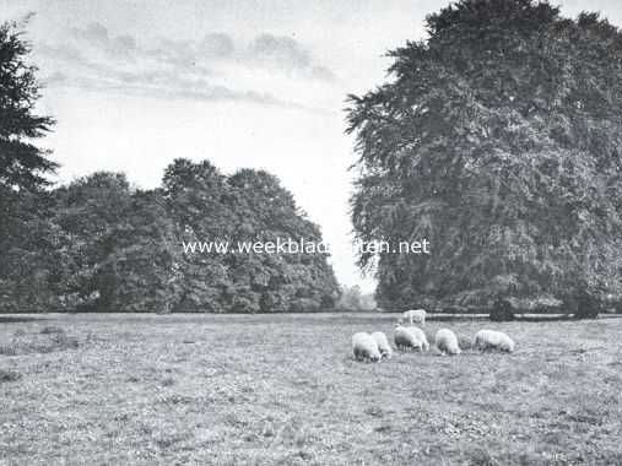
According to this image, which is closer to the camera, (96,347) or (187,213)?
(96,347)

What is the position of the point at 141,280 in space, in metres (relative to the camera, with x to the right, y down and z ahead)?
(-13.68, 3.82, 53.34)

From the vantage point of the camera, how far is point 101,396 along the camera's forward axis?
536 inches

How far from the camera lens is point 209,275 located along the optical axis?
58.3 metres

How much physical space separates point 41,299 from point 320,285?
33246 mm

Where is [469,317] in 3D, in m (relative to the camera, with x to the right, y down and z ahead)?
(9.10, 4.83, 38.04)

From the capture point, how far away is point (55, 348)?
21493 millimetres

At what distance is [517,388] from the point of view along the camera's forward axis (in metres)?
13.8

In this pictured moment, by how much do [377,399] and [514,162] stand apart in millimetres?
18361

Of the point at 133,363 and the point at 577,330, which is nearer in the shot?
the point at 133,363

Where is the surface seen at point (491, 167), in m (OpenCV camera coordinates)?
(7.99, -2.91, 29.30)

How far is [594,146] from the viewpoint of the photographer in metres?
32.9

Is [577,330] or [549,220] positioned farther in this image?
[549,220]

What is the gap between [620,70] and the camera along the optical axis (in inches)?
1288

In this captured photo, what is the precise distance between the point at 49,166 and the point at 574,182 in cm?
2714

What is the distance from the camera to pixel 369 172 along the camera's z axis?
3508 centimetres

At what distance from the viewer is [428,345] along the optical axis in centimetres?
2080

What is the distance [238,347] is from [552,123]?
19.0 metres

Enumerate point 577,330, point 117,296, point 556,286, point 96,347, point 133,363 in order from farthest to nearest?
point 117,296 > point 556,286 > point 577,330 > point 96,347 > point 133,363

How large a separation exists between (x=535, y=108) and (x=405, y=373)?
20926 mm

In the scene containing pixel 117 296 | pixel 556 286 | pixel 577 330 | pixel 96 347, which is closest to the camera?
pixel 96 347

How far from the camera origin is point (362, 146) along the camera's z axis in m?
34.4

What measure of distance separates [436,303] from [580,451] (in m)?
22.7
